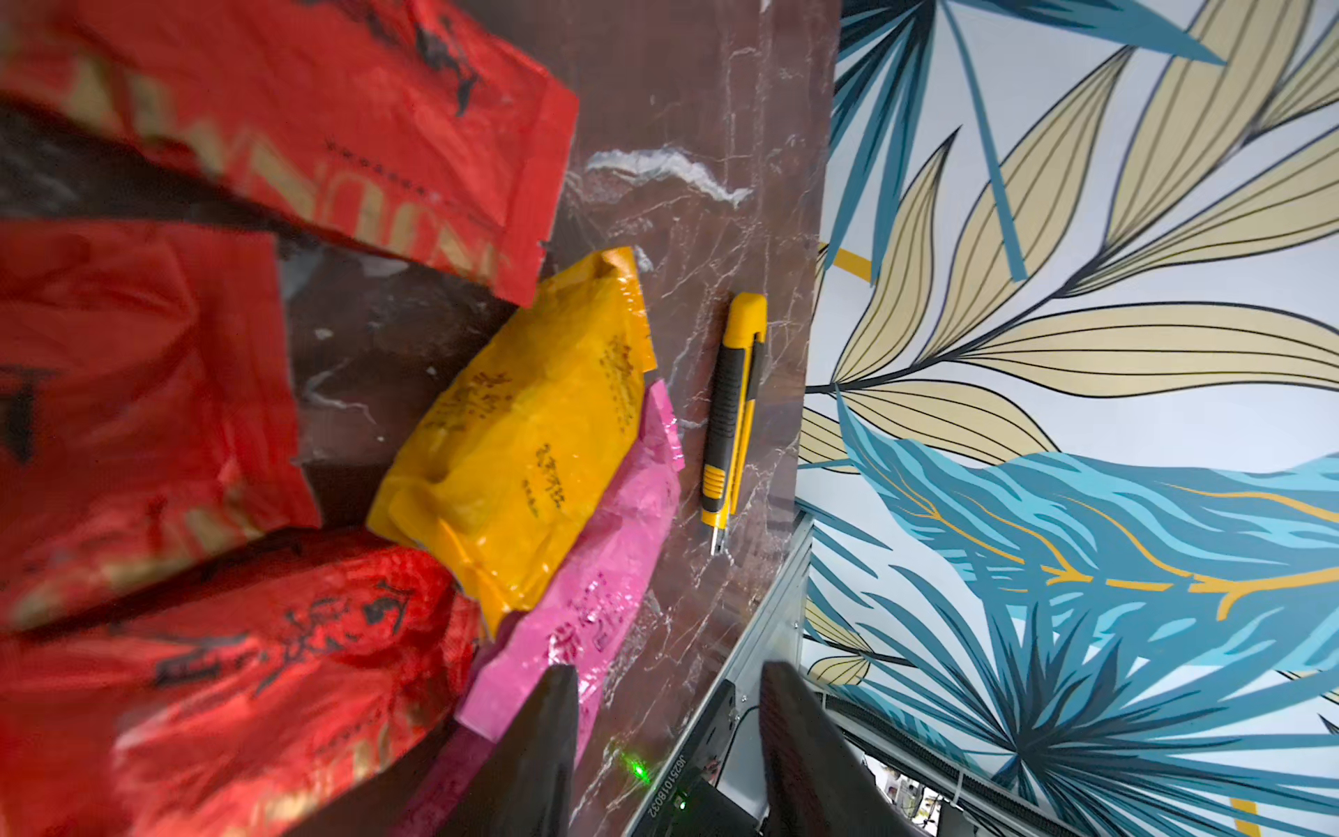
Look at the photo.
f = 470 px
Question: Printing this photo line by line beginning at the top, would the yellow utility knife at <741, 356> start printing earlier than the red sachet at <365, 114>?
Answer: no

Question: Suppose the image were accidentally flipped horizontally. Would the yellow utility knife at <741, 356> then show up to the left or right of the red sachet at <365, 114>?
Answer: left

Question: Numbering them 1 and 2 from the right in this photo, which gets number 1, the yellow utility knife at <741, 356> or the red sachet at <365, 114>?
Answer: the yellow utility knife

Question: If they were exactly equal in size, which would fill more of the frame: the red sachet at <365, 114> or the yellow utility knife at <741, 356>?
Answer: the red sachet

